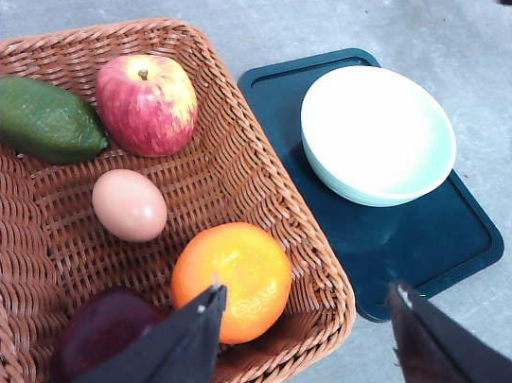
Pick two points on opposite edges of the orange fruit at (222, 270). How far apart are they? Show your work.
True size ≈ 7.4 cm
Edge pixels: (187, 244), (280, 314)
Size in pixels = √((280 - 187)² + (314 - 244)²) = 116 px
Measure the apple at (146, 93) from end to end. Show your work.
True size ≈ 7.6 cm
Edge pixels: (146, 55), (146, 156)
Size in pixels = 156 - 55 = 101 px
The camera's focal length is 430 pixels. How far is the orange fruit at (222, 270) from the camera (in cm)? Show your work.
Depth = focal length × true size / size in pixels = 430 × 7.4 / 116 = 27.4 cm
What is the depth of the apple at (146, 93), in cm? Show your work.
Depth = focal length × true size / size in pixels = 430 × 7.6 / 101 = 32.4 cm
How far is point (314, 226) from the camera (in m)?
0.301
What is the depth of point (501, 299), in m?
0.383
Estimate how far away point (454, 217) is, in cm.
41.1
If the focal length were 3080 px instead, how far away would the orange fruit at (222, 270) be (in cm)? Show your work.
Depth = focal length × true size / size in pixels = 3080 × 7.4 / 116 = 196.5 cm
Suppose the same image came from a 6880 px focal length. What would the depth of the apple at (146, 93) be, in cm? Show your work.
Depth = focal length × true size / size in pixels = 6880 × 7.6 / 101 = 517.7 cm
